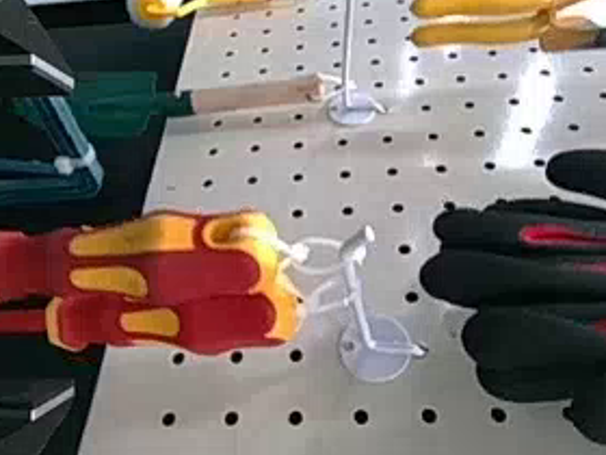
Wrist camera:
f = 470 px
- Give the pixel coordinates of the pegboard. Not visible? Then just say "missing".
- (x=470, y=432)
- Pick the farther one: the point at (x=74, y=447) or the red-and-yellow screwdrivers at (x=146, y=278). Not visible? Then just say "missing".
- The point at (x=74, y=447).
